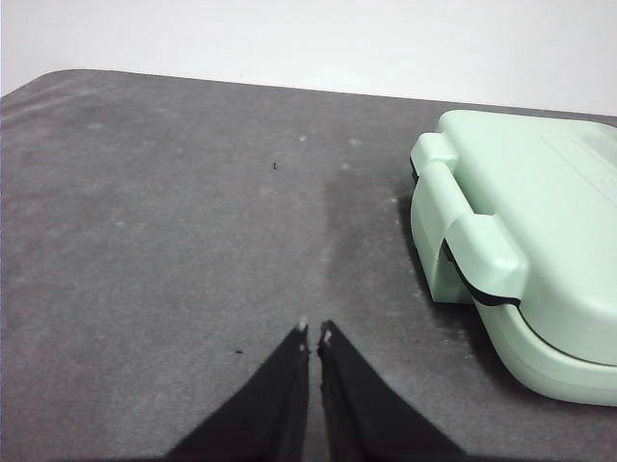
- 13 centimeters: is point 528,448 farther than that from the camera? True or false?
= true
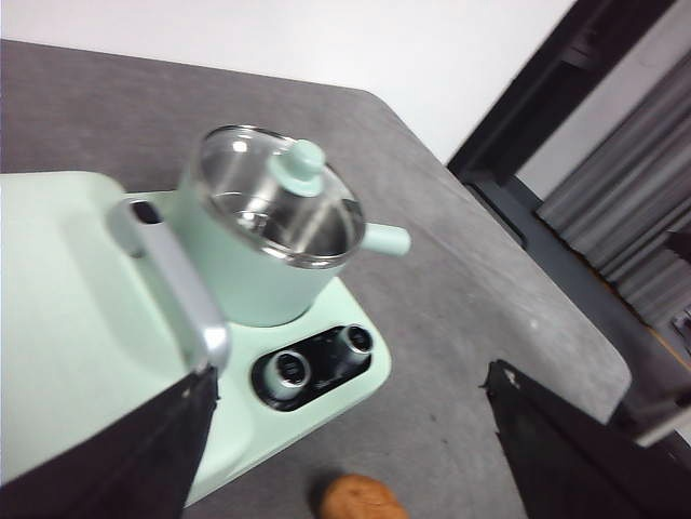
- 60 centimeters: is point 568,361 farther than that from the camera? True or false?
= true
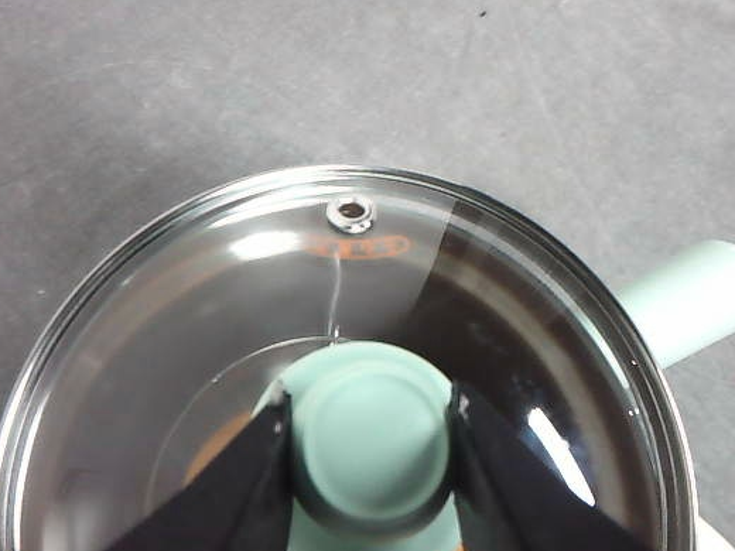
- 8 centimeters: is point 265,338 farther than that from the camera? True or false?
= true
